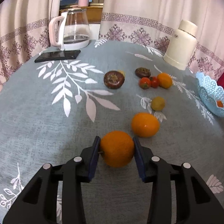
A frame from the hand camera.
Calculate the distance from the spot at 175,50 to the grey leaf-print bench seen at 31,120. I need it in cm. It's about 54.2 cm.
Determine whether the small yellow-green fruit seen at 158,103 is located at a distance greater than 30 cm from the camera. no
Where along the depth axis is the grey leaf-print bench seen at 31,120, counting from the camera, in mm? Close to 142 mm.
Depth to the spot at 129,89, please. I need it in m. 0.225 m from the camera.
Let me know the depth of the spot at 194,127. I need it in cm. Roughly 17.6 cm.
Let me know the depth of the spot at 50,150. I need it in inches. That's 4.7 in.
